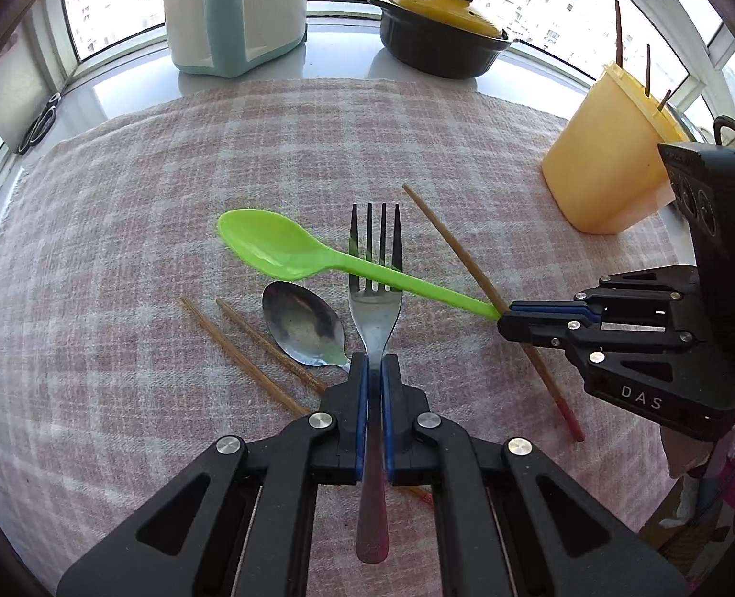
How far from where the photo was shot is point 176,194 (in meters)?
0.167

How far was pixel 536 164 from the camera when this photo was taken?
0.786 feet

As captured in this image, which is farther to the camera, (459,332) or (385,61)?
(385,61)

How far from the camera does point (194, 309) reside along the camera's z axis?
146 mm

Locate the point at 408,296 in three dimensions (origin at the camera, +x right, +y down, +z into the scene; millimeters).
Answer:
(24, -1, 172)

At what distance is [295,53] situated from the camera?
0.247 meters

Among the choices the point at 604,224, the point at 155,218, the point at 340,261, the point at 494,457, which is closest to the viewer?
the point at 494,457

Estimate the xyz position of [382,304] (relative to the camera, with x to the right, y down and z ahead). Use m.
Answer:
(0.007, 0.003, 0.138)

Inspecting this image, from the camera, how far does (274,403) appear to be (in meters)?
0.141

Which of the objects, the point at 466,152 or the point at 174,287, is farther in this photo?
the point at 466,152

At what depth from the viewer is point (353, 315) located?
135mm

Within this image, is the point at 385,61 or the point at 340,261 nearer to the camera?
the point at 340,261

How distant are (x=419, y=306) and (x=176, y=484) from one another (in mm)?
149

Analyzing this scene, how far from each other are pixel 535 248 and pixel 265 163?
0.213 m

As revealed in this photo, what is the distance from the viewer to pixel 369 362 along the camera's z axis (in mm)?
124

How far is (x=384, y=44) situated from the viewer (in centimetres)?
26.3

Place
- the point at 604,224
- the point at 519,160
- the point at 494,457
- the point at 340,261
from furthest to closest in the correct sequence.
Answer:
the point at 519,160 → the point at 604,224 → the point at 340,261 → the point at 494,457

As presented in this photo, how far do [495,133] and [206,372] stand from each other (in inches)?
12.44

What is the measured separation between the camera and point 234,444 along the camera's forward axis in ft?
0.217

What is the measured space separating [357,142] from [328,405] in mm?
192

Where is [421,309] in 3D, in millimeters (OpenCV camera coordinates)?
(31, 6, 171)

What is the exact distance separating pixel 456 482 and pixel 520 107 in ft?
1.309

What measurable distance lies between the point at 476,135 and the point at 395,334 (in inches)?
8.11
